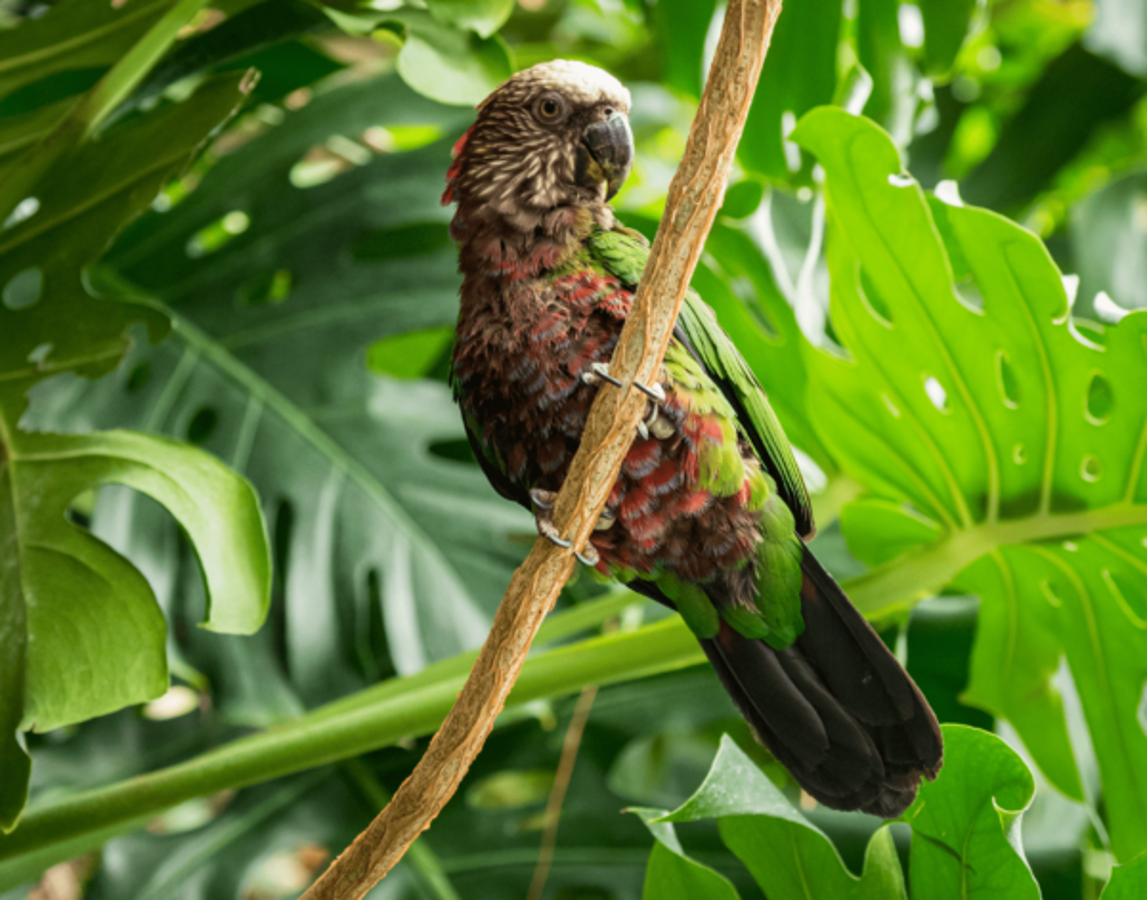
Work out how far the hawk-headed parrot is from the camera's viewpoint.
A: 159.7 cm B: 51.2 cm C: 74.8 cm D: 109.3 cm
B
Give your best guess for how wide the hawk-headed parrot is.
A: 22.1 cm B: 10.4 cm
B
how long the hawk-headed parrot in real life
A: 33.0 cm B: 4.6 cm C: 17.2 cm D: 8.9 cm
A
